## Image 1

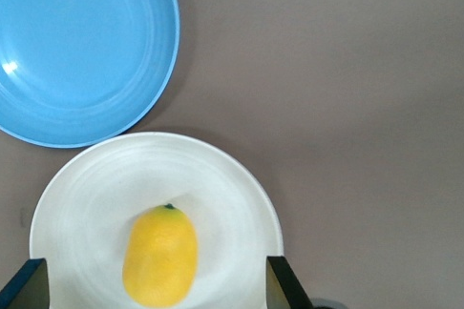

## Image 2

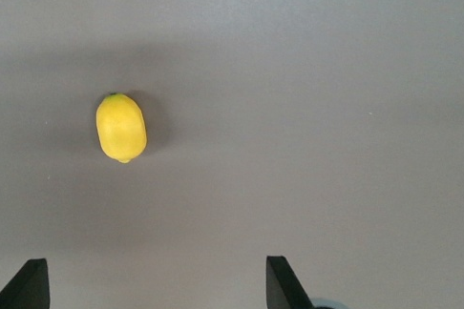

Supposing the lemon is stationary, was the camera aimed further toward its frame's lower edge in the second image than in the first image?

yes

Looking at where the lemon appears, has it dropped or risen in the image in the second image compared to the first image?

risen

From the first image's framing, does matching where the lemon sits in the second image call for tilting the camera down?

yes

